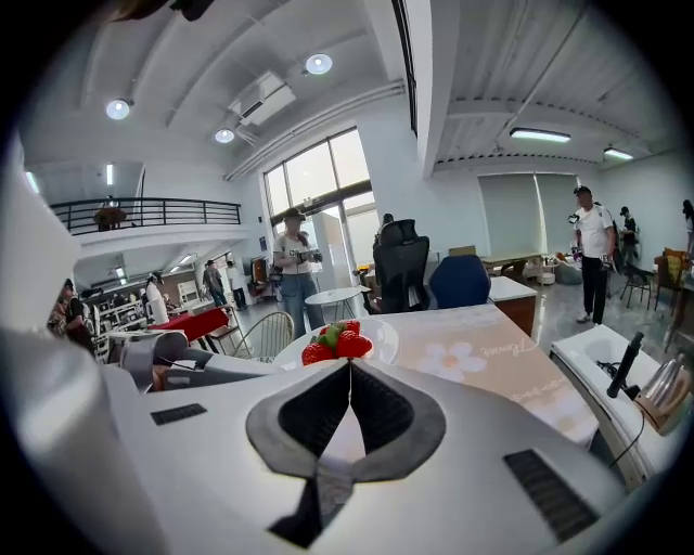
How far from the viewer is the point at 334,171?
4.10m

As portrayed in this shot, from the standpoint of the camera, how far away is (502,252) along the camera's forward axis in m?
2.96

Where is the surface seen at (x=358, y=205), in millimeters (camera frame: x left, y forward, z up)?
(-206, 4190, 1968)

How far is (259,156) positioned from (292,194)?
1.68 m

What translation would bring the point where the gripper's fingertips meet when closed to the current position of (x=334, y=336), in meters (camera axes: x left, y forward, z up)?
(0.009, 0.047, -0.004)

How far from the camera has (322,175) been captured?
4.24 metres

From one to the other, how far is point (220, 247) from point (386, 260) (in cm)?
636.6

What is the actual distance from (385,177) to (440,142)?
1491 mm

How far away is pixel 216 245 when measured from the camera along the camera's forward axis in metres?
4.80

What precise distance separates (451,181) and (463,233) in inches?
47.61

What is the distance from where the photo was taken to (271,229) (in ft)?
16.26

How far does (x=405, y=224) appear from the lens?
3.761 feet

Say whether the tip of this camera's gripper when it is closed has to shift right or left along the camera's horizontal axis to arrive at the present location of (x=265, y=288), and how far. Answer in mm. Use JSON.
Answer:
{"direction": "left", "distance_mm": 2758}

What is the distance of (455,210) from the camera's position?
3132 millimetres

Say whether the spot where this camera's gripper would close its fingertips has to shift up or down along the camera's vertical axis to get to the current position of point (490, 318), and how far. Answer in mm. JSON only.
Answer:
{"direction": "down", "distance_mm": 99}

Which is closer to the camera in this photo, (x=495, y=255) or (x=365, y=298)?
(x=365, y=298)

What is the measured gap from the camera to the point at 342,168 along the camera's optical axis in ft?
13.27

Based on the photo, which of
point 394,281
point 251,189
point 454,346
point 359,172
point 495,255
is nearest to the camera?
point 454,346

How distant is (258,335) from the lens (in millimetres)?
2505

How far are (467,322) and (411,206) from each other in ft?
11.59

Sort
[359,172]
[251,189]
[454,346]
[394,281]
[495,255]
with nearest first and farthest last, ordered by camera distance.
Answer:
1. [454,346]
2. [394,281]
3. [495,255]
4. [359,172]
5. [251,189]

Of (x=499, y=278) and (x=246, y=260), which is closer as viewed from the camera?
(x=499, y=278)

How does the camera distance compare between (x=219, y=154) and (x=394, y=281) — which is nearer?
(x=394, y=281)

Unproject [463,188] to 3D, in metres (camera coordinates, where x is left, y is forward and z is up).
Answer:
(-2.525, 2.968, 2.024)

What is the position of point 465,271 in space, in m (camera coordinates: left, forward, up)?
(-0.810, 1.017, 0.048)

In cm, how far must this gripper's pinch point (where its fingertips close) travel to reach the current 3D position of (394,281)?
121.7

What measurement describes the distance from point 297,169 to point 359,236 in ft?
9.67
